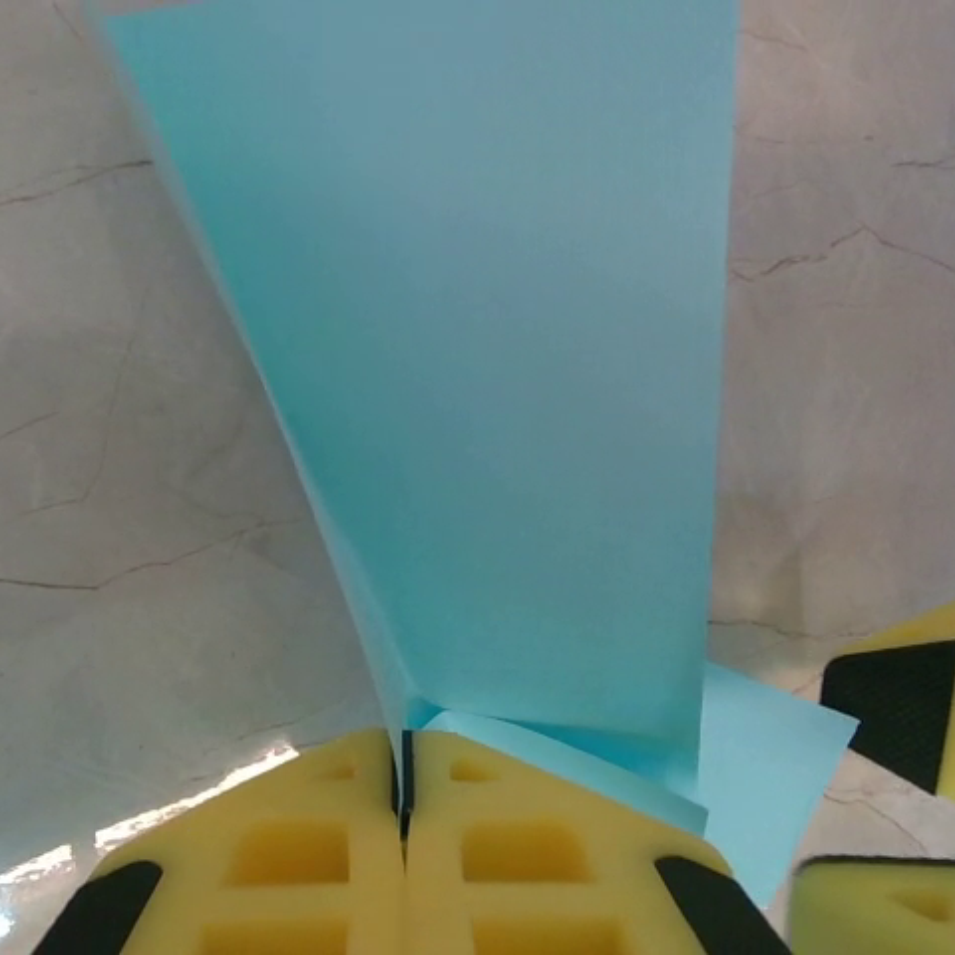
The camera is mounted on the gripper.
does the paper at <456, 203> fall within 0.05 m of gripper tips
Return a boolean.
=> False
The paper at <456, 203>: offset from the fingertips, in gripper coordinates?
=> Right 0.008 m, up 0.058 m, forward 0.057 m
